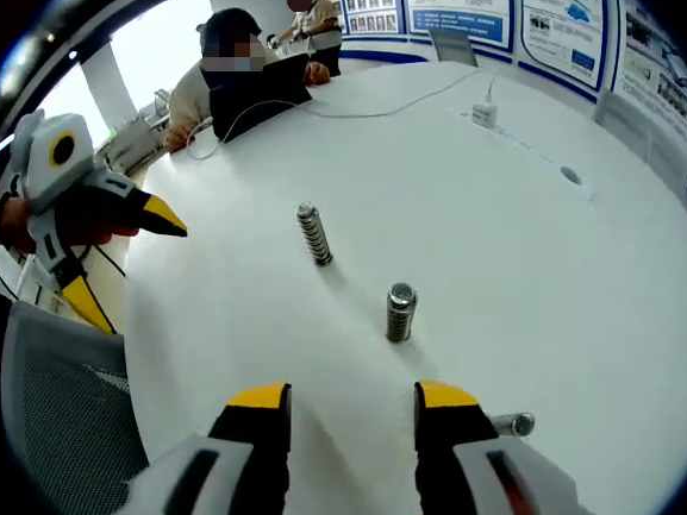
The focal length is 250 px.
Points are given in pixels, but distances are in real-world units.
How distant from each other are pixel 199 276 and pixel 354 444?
201 mm

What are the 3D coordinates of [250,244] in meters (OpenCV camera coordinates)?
(-0.090, -0.013, 0.231)

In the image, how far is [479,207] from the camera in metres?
0.216

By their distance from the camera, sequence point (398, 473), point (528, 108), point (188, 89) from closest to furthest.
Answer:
point (398, 473)
point (528, 108)
point (188, 89)

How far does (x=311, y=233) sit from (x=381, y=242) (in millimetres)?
65

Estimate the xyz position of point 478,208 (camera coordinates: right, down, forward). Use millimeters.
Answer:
(129, -49, 215)

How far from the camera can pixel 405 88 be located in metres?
0.469

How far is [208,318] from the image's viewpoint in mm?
188

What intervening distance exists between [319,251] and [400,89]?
489 mm

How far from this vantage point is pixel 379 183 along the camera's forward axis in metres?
0.255

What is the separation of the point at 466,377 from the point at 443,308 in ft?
0.169

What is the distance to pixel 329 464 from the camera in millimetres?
112

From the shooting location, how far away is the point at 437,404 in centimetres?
7.7

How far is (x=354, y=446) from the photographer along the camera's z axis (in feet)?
0.386

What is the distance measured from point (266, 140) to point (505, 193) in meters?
0.365

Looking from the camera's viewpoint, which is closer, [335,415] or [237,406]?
[237,406]

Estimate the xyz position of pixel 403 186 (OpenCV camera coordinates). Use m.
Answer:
(0.061, -0.075, 0.248)

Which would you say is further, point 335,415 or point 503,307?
point 503,307

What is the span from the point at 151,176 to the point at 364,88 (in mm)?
538

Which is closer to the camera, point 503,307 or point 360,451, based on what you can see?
point 360,451

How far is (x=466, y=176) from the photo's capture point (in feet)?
0.807

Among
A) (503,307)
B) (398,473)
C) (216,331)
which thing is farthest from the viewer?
(216,331)

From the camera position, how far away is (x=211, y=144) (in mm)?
440
